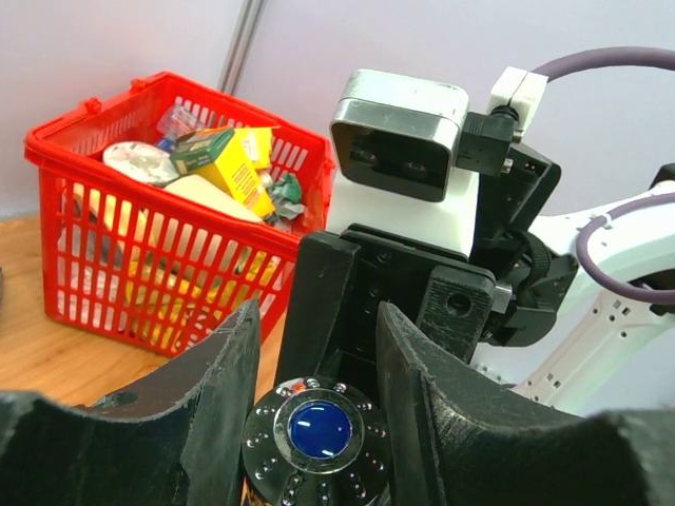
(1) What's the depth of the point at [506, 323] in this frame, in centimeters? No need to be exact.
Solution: Roughly 27 cm
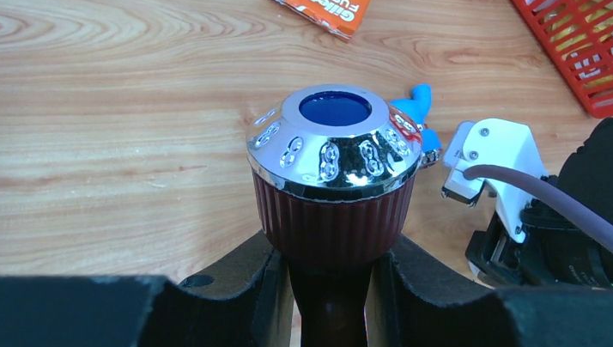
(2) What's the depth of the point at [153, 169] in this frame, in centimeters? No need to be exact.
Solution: Roughly 30 cm
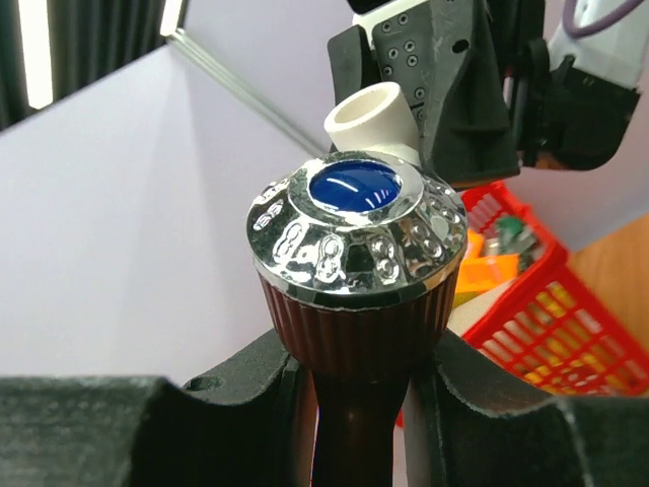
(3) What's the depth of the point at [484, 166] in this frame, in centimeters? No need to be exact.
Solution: Roughly 20 cm
